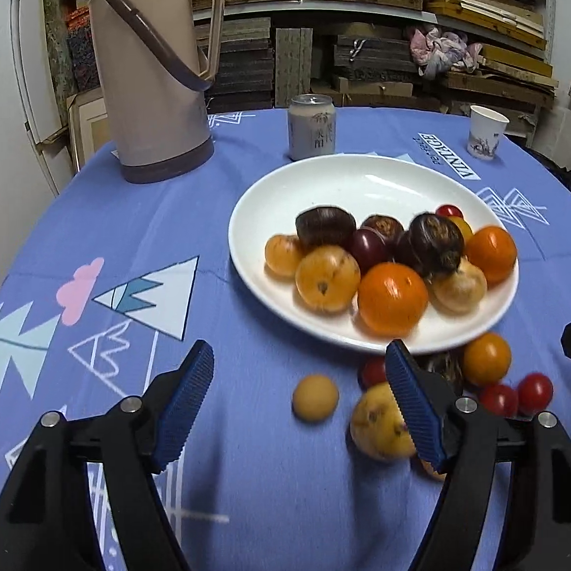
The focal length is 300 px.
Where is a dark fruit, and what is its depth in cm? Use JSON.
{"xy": [322, 225], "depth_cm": 19.3}
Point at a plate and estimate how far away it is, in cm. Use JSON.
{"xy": [365, 185], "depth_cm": 33.6}
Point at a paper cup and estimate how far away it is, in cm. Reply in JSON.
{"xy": [489, 125], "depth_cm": 39.1}
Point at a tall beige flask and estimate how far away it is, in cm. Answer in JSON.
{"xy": [155, 72], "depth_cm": 29.0}
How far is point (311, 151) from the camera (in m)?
0.383
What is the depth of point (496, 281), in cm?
20.8
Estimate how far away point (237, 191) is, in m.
0.354
